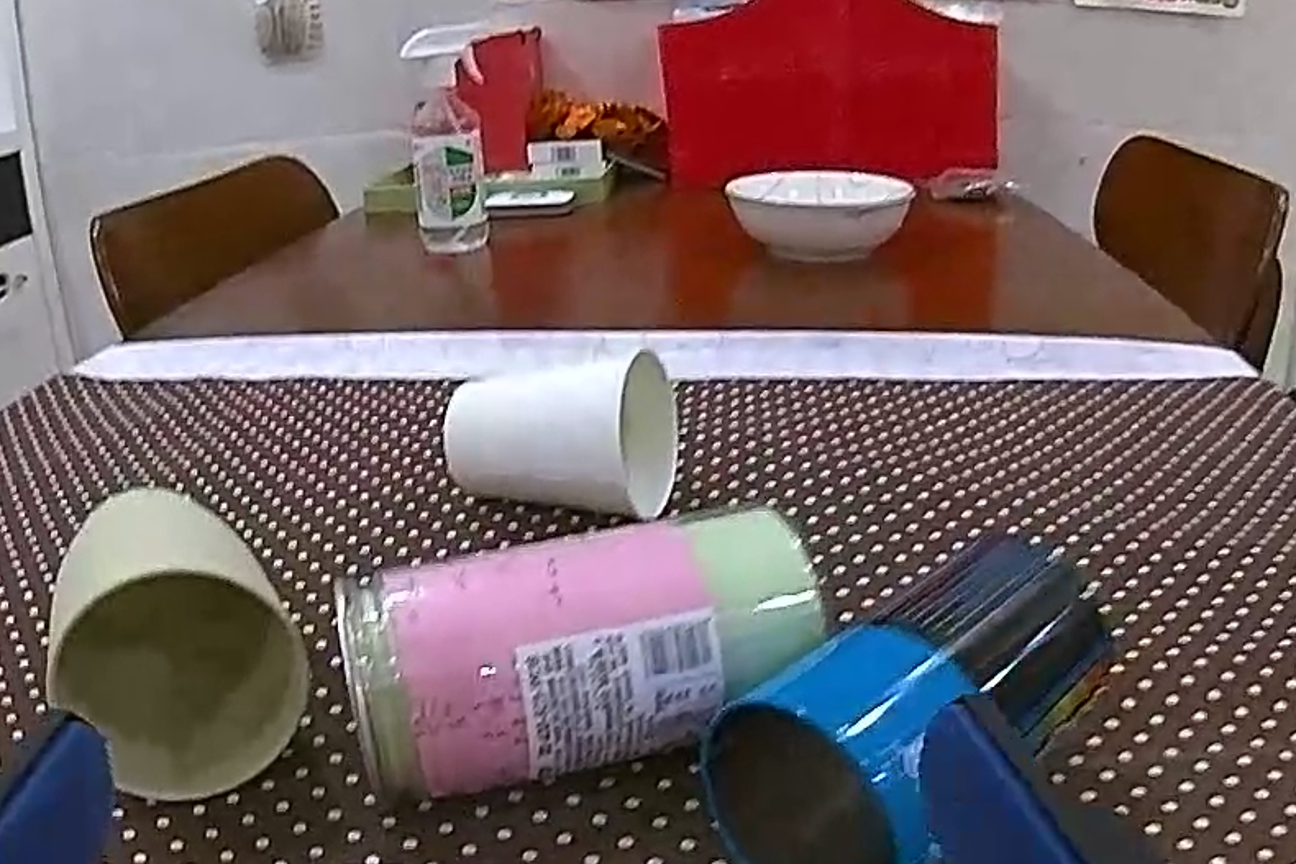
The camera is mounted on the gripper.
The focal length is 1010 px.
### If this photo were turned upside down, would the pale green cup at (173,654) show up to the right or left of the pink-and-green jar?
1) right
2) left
1)

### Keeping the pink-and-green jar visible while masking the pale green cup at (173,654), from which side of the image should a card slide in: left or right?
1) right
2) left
2)

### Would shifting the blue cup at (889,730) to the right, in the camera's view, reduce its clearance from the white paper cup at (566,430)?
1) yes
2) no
2)

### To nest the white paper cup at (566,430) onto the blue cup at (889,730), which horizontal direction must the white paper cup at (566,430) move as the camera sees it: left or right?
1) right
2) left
1)

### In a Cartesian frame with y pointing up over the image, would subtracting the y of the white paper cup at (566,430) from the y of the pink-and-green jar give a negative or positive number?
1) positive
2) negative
2)

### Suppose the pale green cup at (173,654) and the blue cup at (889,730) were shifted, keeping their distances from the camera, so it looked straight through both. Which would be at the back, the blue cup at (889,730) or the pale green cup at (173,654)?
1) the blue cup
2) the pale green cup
2)

